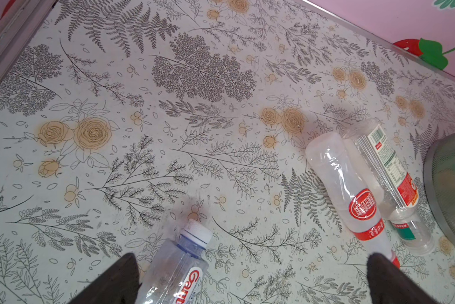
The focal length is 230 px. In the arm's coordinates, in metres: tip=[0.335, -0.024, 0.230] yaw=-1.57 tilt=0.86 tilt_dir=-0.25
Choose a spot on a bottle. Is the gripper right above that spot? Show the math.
Bottle: at (177, 269)
Where the gripper would land: (204, 242)
Error right in the image ≈ -0.027 m
Error up in the image ≈ -0.022 m
Image right, in the arm's axes = (cos(yaw), sin(yaw)) = (cos(-1.57), sin(-1.57)) = (0.001, -1.000)
Image up, in the arm's axes = (-sin(yaw), cos(yaw)) = (1.000, 0.001)
Move = error right · image right + error up · image up = -0.027 · (0.001, -1.000) + (-0.022) · (1.000, 0.001) = (-0.022, 0.027) m
Target = tip + move = (0.335, -0.024) + (-0.022, 0.027) = (0.313, 0.003) m
Distance to move = √((-0.022)² + 0.027²) = 0.035 m
Lined up (within 0.02 m)? 0.035 ≥ 0.02, so no
